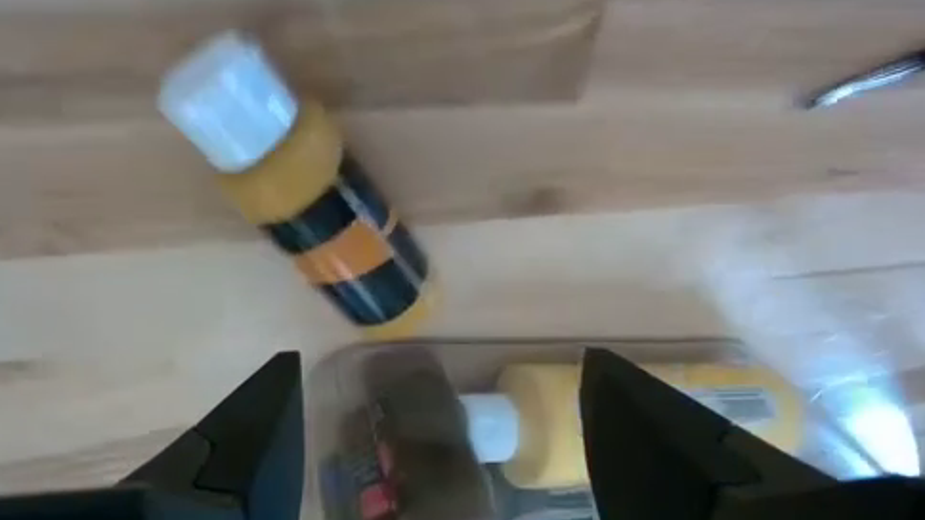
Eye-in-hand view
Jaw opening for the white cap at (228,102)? Around 3.0 cm, I'd say.
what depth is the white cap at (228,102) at Depth: 15.3 cm.
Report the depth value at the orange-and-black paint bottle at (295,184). The depth is 16.7 cm.
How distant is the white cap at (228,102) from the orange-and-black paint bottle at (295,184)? Around 2.7 cm.
